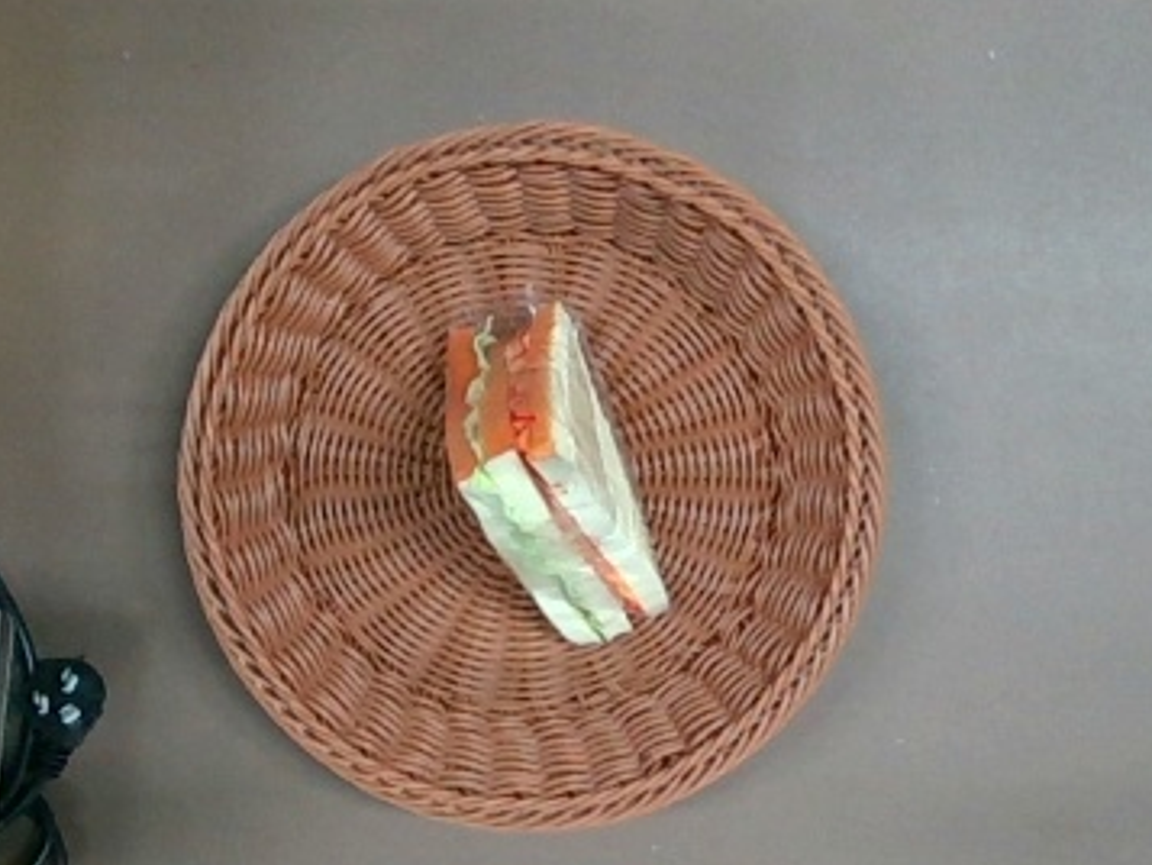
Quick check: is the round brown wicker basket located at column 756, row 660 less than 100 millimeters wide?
nope
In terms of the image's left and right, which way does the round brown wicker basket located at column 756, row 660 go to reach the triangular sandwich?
left
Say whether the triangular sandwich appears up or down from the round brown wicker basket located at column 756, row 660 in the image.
up
